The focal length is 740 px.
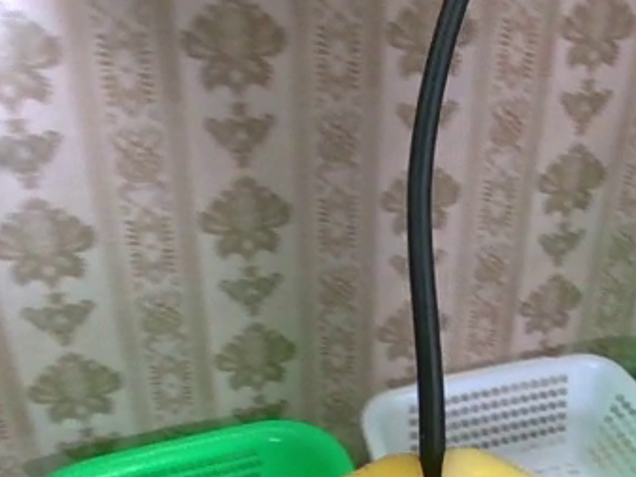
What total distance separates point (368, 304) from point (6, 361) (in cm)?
28.2

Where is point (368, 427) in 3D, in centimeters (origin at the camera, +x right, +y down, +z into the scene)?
(4.5, 16.2, 63.7)

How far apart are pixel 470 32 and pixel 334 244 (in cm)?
19.7

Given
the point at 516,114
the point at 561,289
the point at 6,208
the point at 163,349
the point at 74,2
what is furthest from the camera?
the point at 561,289

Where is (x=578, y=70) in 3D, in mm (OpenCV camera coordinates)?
(210, -136, 569)

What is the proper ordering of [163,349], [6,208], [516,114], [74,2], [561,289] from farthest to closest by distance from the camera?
[561,289], [163,349], [516,114], [6,208], [74,2]

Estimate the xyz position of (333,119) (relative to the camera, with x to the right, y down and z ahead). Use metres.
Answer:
(0.012, -0.088, 0.544)

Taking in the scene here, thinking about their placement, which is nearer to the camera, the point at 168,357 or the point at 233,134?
the point at 233,134

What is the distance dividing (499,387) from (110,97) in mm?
429

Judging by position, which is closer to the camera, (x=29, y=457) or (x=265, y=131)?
(x=265, y=131)

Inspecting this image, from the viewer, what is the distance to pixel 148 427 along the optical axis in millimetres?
650

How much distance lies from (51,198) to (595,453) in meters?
0.541

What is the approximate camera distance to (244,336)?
2.055 feet

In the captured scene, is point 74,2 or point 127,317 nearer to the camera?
point 74,2

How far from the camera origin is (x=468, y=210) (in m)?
0.613

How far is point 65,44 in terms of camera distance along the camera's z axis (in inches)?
18.89

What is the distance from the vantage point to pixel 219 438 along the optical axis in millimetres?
641

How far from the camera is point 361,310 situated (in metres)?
0.641

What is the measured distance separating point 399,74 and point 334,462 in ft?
1.053

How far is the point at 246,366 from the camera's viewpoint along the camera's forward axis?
643 millimetres

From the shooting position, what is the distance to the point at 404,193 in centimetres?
59.1

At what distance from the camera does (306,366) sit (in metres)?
0.657

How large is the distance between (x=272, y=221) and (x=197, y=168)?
7.2cm
